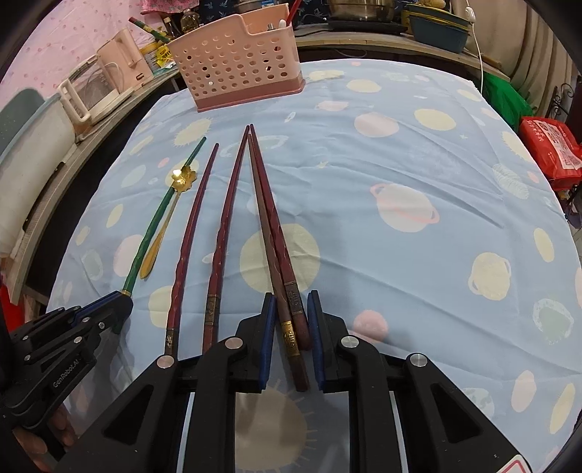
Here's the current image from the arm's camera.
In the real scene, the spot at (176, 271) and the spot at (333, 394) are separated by 0.134 m, point to point.
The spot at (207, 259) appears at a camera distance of 0.155 m.
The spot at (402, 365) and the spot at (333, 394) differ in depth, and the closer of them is the spot at (402, 365).
